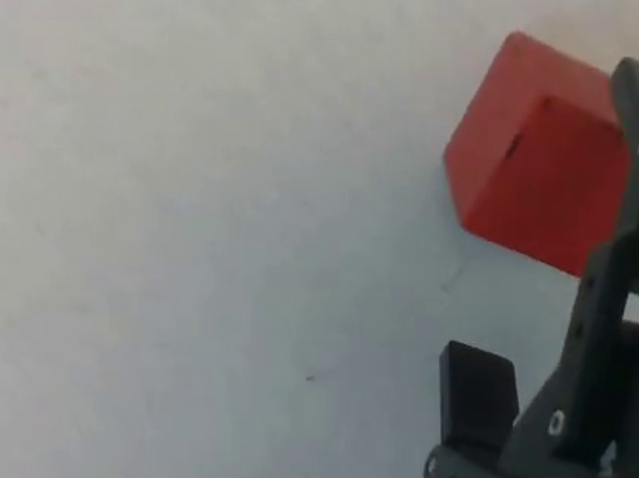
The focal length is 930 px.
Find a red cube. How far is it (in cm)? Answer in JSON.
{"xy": [536, 151], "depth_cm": 26.2}
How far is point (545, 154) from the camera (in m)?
0.263
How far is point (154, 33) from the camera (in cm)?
28.3
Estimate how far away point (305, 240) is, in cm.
33.2
